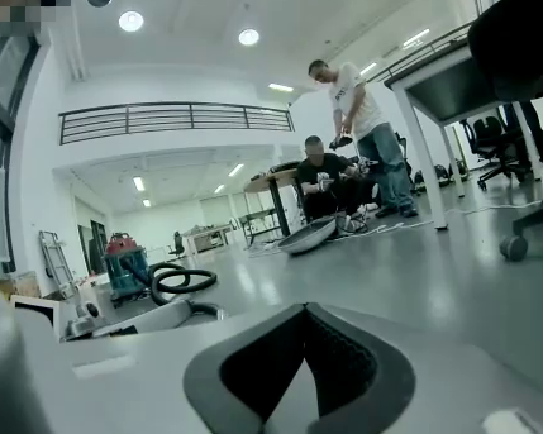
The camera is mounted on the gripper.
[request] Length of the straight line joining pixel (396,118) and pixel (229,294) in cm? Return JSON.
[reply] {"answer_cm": 411.6}
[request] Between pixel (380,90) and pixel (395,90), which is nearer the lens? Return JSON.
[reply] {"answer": "pixel (395,90)"}
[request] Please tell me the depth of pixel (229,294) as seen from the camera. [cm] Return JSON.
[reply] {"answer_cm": 86.9}
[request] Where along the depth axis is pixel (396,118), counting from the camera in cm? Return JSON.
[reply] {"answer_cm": 300.2}
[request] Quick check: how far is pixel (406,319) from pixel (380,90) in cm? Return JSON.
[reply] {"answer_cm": 448.6}
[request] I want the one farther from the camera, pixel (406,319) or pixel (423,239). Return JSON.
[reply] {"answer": "pixel (423,239)"}
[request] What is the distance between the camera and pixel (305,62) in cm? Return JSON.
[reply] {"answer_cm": 584.1}
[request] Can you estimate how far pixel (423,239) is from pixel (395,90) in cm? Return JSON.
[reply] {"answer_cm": 69.7}
